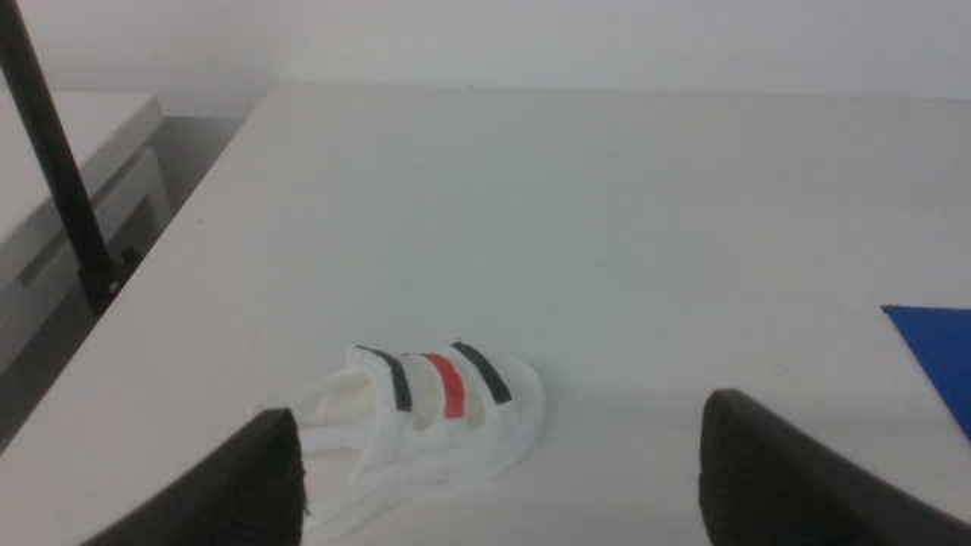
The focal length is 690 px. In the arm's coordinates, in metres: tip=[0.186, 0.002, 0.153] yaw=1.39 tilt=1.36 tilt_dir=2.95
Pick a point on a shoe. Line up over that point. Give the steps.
Shoe: at (433, 417)
Where the gripper would land: below the image
Offset right in the image: about -0.023 m
Offset up in the image: about 0.104 m
Image right, in the arm's axes = (cos(yaw), sin(yaw)) = (cos(1.39), sin(1.39)) = (0.180, 0.984)
Image up, in the arm's axes = (-sin(yaw), cos(yaw)) = (-0.984, 0.180)
Move = offset right * image right + offset up * image up = -0.023 * (0.180, 0.984) + 0.104 * (-0.984, 0.180) = (-0.106, -0.004) m
Goal = tip + move = (0.186, 0.002) + (-0.106, -0.004) = (0.080, -0.002) m
Length of the move = sqrt((-0.106)^2 + (-0.004)^2) = 0.106 m
Already lined up (within 0.02 m)? 0.106 >= 0.02, so no
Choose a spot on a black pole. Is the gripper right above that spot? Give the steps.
Black pole: at (59, 158)
Where the gripper would land: below the image
Offset right in the image: about -0.259 m
Offset up in the image: about 0.311 m
Image right, in the arm's axes = (cos(yaw), sin(yaw)) = (cos(1.39), sin(1.39)) = (0.180, 0.984)
Image up, in the arm's axes = (-sin(yaw), cos(yaw)) = (-0.984, 0.180)
Move = offset right * image right + offset up * image up = -0.259 * (0.180, 0.984) + 0.311 * (-0.984, 0.180) = (-0.353, -0.199) m
Goal = tip + move = (0.186, 0.002) + (-0.353, -0.199) = (-0.167, -0.197) m
Length of the move = sqrt((-0.353)^2 + (-0.199)^2) = 0.405 m
Lined up (within 0.02 m)? 0.405 >= 0.02, so no
